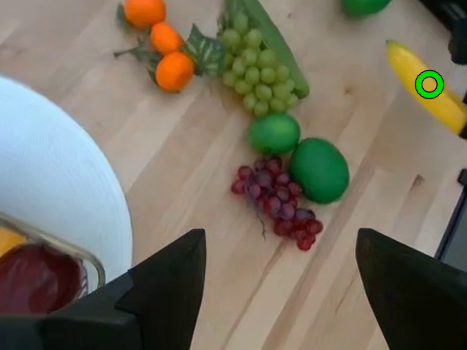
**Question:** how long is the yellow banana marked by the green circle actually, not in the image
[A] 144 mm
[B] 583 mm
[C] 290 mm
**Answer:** A

